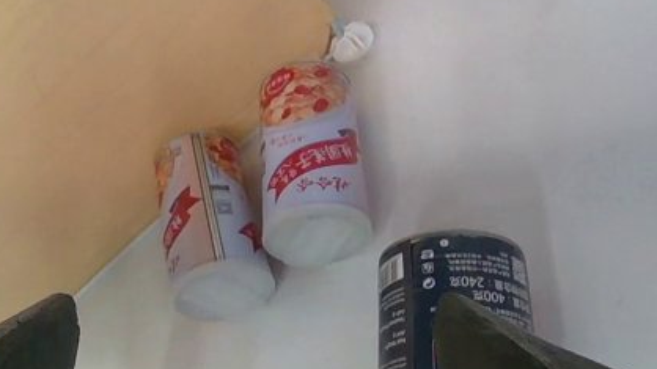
Does moving the dark can at x=473, y=264 leftward, as the camera sees it, eat into the gap between it and the red-white can at x=316, y=222? -> yes
With col = int(2 * x / width), which index would the dark can at x=473, y=264 get, column 1 or column 0? -> column 1
